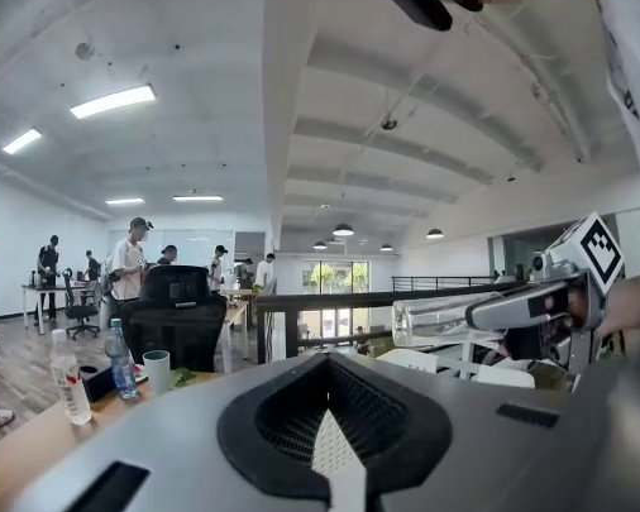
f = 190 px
**Question:** Point (228,123) or the black chair @ (177,315): which one is farther away from the camera?
**Answer:** point (228,123)

